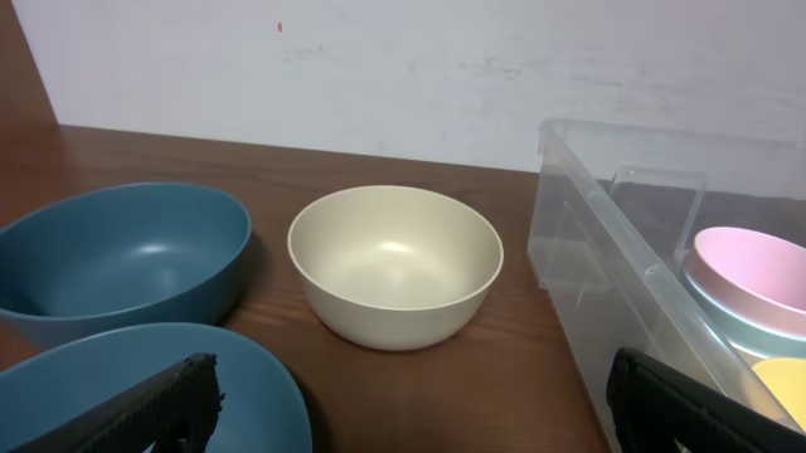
Suppose the blue dish at (119, 258) and a cup placed at the exact middle of the image trade positions. Which way does the blue dish at (119, 258) travel, right or left?
(A) right
(B) left
=> A
Does the blue dish at (119, 258) appear somewhere other than left of the photo's centre?
(A) yes
(B) no
=> B
